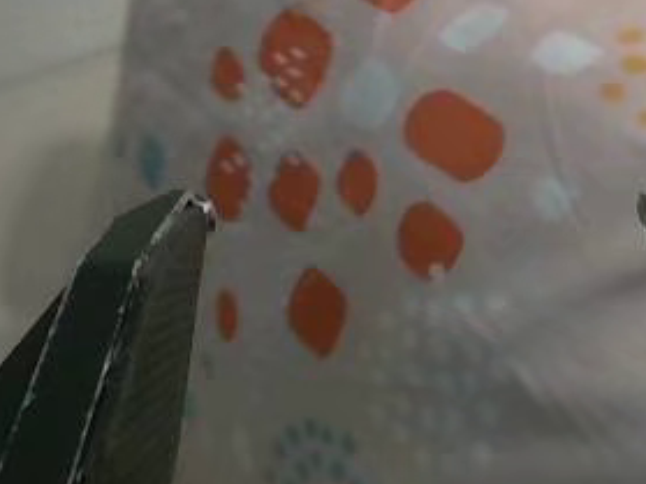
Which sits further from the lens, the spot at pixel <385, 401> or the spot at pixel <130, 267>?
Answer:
spot at pixel <385, 401>
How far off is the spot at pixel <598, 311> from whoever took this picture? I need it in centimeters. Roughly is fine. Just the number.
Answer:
26
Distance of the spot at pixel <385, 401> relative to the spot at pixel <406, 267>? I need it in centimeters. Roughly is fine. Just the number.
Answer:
5
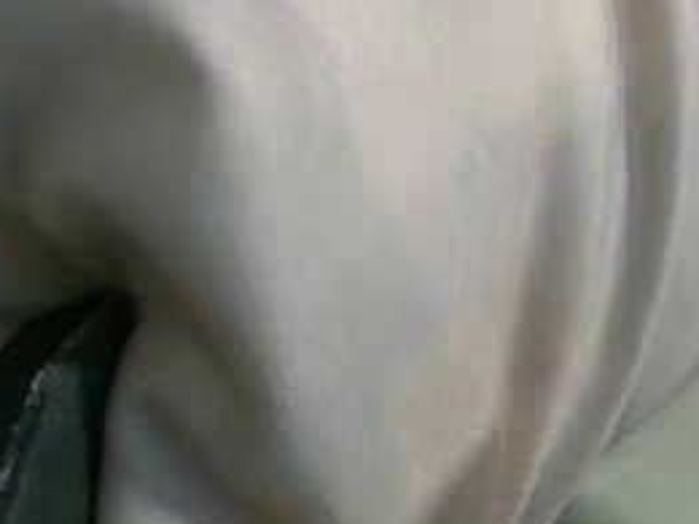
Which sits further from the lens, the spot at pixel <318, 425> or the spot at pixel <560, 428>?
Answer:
spot at pixel <560, 428>
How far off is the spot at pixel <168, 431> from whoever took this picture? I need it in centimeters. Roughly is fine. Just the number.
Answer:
9
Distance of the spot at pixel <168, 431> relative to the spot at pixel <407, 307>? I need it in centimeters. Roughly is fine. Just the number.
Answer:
2
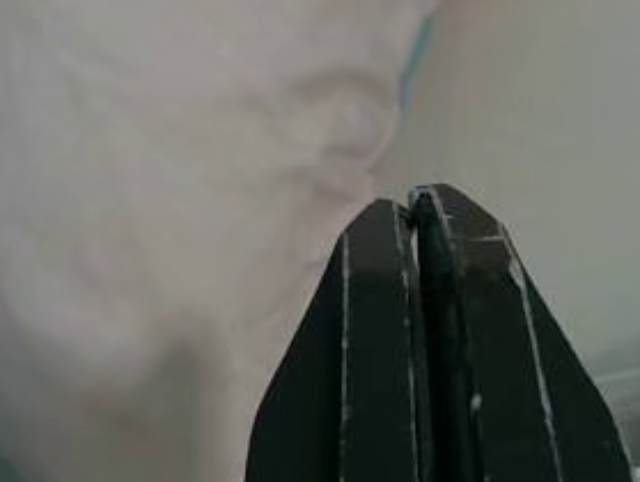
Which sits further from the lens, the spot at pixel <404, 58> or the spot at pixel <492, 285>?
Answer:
spot at pixel <404, 58>
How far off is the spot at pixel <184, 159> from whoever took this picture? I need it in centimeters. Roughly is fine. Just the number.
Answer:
24
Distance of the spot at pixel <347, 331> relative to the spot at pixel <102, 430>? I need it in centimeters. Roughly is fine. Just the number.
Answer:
17
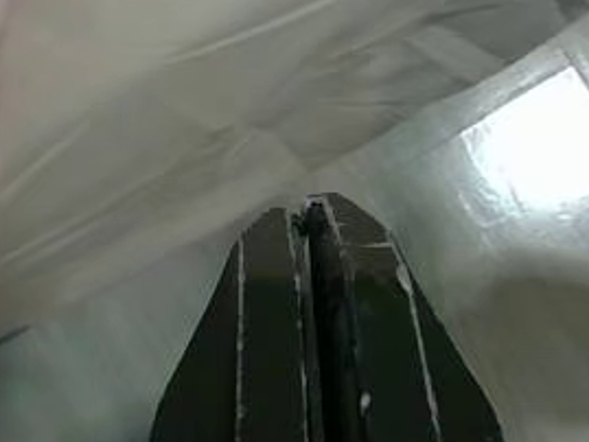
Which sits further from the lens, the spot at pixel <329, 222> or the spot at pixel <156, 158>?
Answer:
spot at pixel <156, 158>
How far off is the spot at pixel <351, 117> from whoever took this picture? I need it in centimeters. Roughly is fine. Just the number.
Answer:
40
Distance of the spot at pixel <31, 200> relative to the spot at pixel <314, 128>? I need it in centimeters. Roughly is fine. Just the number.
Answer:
14
